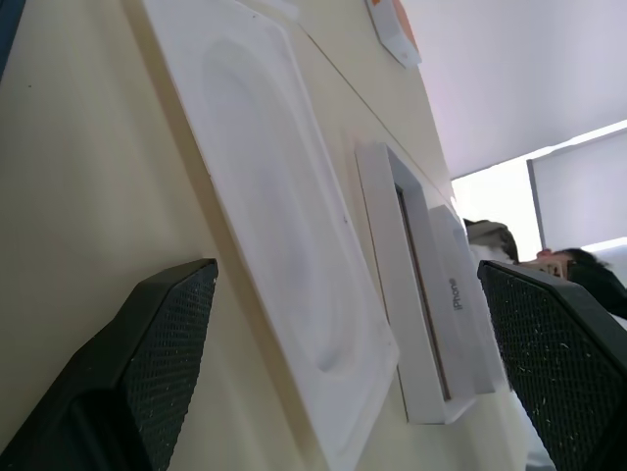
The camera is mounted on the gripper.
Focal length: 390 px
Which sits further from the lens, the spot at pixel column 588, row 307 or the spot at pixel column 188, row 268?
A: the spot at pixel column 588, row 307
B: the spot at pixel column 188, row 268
B: the spot at pixel column 188, row 268
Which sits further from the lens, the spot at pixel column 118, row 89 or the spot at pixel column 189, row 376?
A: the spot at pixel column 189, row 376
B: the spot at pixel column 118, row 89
B: the spot at pixel column 118, row 89
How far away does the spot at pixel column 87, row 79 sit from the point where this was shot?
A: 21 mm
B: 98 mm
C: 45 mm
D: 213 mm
B: 98 mm
